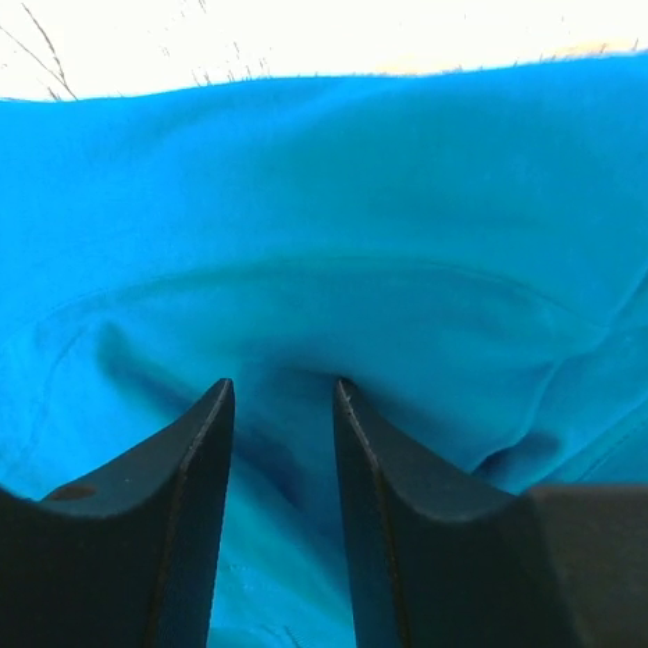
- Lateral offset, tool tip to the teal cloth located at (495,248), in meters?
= right 0.05
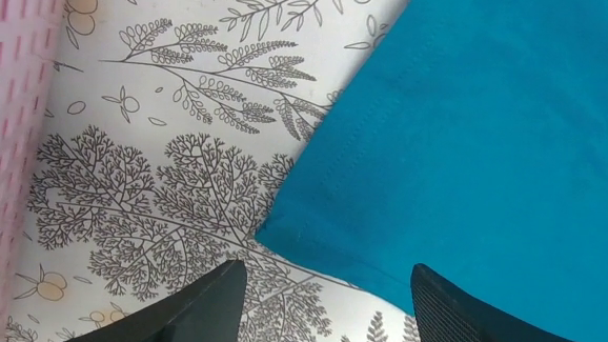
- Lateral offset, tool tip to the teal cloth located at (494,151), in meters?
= right 0.07
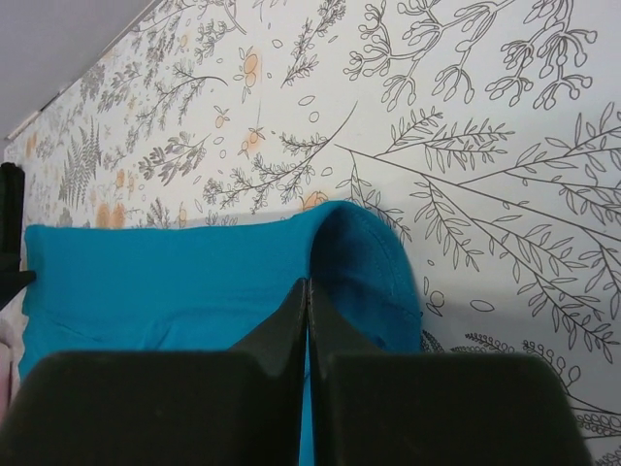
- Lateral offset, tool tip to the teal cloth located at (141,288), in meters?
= left 0.14
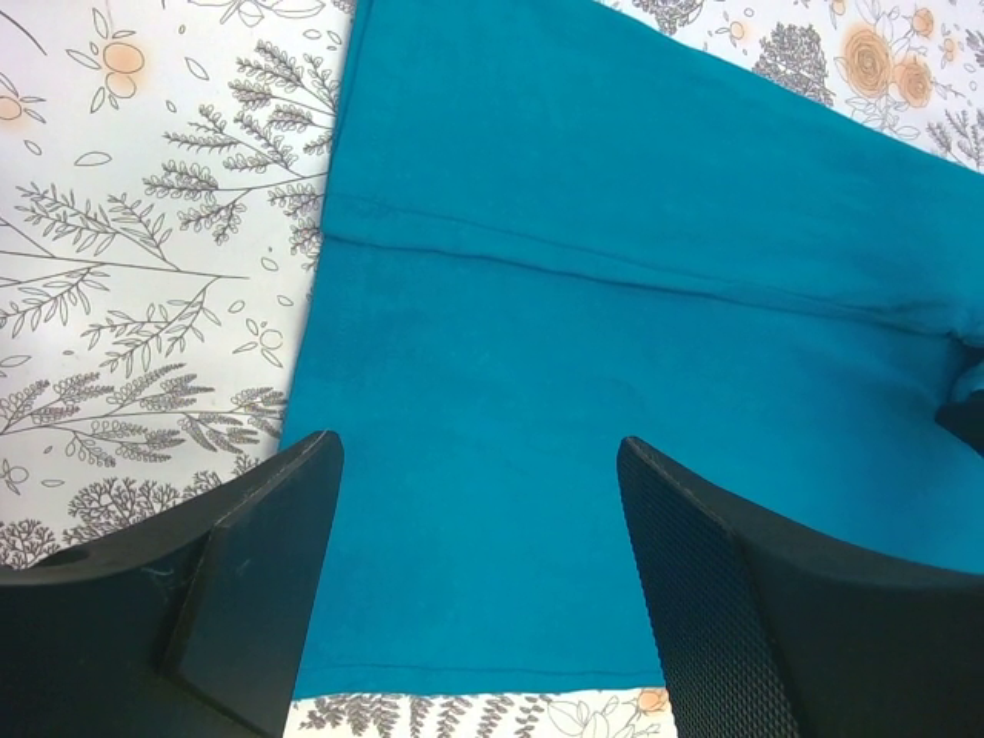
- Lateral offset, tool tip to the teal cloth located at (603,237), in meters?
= right 0.06
